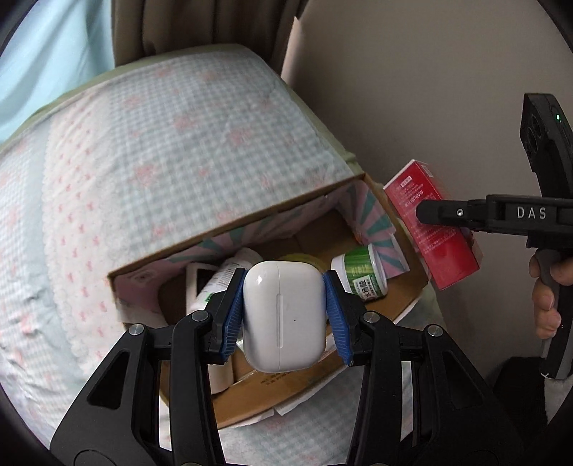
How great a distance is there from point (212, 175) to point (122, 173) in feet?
0.51

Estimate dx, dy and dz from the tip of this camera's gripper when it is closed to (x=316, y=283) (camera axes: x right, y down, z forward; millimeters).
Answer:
(15, -3, -24)

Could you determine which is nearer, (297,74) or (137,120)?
(137,120)

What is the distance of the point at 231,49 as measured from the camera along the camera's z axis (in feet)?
1.55

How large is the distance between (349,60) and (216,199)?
502 millimetres

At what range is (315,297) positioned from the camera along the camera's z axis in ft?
0.34

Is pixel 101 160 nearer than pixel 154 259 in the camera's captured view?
No

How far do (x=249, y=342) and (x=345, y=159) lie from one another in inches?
15.23

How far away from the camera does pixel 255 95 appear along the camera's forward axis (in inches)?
16.14

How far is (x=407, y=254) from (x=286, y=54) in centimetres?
75.7

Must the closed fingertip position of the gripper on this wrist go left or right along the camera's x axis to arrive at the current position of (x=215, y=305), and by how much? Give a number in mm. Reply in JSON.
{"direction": "left", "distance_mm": 31}

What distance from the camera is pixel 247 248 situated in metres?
0.26

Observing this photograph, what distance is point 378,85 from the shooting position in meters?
0.44

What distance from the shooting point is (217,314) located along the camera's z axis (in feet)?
0.26

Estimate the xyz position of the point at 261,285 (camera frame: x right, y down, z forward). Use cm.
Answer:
(-1.2, 3.0, 9.8)

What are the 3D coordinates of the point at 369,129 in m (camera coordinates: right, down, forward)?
(0.219, -0.240, 0.527)

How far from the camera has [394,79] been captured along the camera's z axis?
0.39m

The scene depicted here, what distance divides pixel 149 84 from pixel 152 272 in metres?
0.43

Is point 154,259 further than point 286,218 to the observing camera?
No

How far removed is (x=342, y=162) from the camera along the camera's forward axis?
0.39 meters

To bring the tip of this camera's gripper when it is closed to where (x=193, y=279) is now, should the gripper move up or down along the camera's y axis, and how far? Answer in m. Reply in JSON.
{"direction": "down", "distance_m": 0.030}

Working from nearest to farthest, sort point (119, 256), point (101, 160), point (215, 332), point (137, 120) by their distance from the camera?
point (215, 332) → point (119, 256) → point (101, 160) → point (137, 120)

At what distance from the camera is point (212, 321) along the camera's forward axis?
76 mm

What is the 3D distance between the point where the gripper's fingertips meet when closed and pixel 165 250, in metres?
0.12

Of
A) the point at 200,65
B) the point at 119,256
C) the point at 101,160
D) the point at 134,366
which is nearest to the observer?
the point at 134,366

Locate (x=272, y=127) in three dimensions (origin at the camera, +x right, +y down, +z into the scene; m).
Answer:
(-0.028, -0.171, 0.386)

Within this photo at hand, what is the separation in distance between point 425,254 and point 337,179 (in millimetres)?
232
